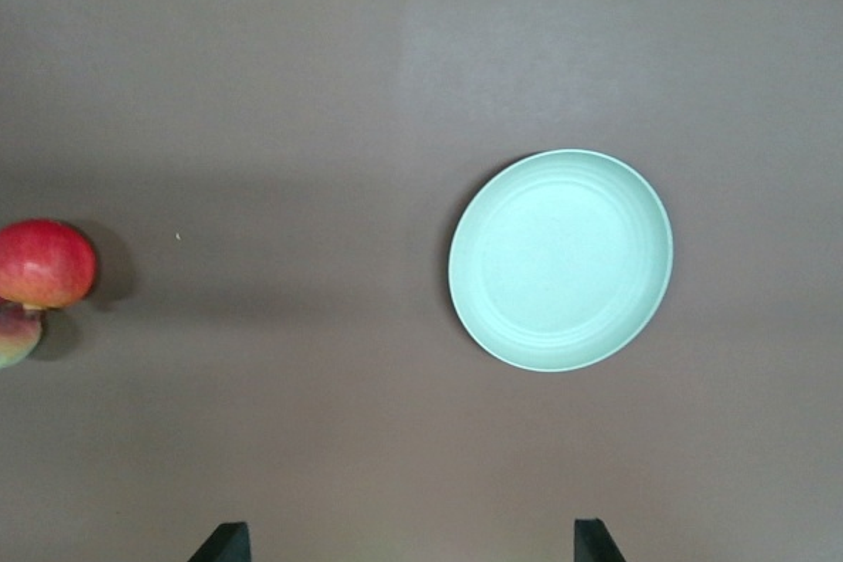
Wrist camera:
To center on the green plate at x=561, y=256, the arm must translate right.
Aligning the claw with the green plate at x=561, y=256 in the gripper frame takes 0.129 m right and 0.088 m up.
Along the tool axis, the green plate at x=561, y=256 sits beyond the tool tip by 0.409 m.
